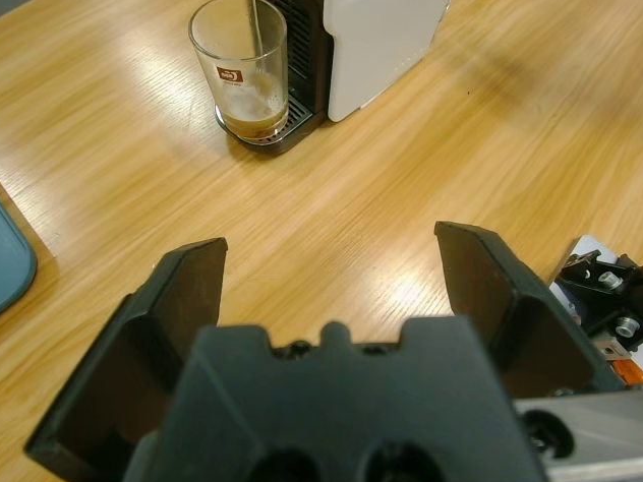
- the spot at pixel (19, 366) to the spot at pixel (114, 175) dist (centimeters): 18
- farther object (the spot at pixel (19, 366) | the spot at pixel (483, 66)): spot at pixel (483, 66)
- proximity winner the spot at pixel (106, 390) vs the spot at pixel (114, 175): spot at pixel (106, 390)
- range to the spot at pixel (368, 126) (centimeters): 35
